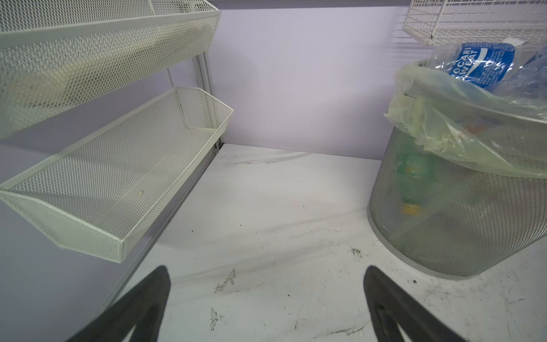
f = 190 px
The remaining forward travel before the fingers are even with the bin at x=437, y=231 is 15.7 cm.
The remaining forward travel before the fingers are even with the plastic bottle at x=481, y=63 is 18.3 cm.
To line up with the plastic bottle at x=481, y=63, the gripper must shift right.
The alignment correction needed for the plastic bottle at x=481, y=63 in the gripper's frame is 24.8 cm to the right and 8.9 cm up.
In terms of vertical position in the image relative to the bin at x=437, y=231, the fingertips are further down.
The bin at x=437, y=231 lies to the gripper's right.
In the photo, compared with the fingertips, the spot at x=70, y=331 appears lower.
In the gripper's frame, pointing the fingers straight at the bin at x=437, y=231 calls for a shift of 26.1 cm to the right and 12.4 cm down.
